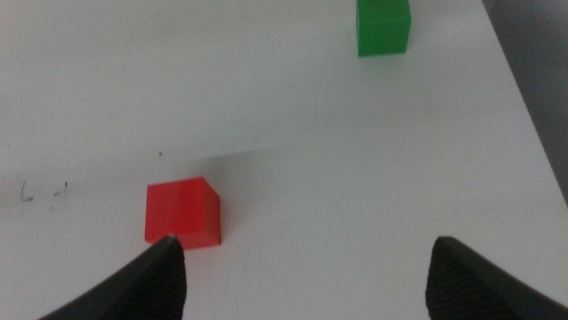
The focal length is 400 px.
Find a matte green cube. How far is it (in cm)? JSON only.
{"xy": [383, 14], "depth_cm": 39.1}
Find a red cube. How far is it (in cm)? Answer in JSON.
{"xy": [182, 201], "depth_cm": 33.8}
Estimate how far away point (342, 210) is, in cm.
37.1
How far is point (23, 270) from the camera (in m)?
0.39
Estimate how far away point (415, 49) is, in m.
0.43
